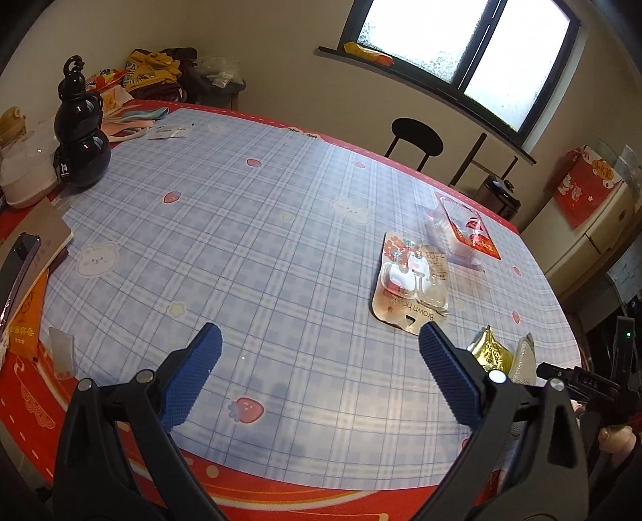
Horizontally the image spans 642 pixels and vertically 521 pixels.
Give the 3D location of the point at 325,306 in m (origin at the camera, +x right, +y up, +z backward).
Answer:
(0.005, -0.054, -0.269)

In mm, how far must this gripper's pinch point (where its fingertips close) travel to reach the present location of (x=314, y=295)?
145

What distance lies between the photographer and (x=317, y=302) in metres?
0.270

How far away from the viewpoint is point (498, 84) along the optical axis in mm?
961

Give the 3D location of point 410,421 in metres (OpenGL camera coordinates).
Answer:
(0.093, -0.172, -0.204)

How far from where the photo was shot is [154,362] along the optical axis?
17.5 cm

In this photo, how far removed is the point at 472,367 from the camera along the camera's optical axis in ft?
0.228

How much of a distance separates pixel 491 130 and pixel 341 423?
1662 millimetres

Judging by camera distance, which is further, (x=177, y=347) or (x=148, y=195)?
(x=148, y=195)

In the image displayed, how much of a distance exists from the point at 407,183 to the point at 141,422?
1.888 feet

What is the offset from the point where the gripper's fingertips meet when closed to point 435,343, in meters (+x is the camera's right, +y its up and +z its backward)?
(0.048, -0.001, 0.041)

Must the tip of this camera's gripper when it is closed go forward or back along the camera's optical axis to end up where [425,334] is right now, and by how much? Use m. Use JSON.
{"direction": "back", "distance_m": 0.031}

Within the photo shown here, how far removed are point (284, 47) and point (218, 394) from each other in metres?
1.346

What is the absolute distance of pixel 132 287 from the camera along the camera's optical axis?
0.210 m

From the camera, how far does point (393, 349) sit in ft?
0.843

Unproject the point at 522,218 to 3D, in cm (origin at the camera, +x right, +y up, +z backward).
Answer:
(167.1, 32.4, -153.7)

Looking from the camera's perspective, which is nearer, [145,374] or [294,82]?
[145,374]

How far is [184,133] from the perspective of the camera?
1.365 feet

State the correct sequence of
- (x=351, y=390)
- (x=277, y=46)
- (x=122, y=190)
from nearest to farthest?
(x=351, y=390)
(x=122, y=190)
(x=277, y=46)

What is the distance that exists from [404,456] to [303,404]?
0.121m

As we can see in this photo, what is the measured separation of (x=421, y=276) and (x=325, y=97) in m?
1.146

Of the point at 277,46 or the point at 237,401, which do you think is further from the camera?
the point at 277,46

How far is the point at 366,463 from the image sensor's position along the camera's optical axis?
16.8 centimetres

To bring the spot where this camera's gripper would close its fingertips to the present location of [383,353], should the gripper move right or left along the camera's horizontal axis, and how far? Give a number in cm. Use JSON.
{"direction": "right", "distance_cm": 6.8}

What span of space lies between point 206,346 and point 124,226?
276 mm

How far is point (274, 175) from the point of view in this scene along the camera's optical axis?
396 millimetres

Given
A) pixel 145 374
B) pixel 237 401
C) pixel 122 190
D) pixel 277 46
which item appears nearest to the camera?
pixel 145 374
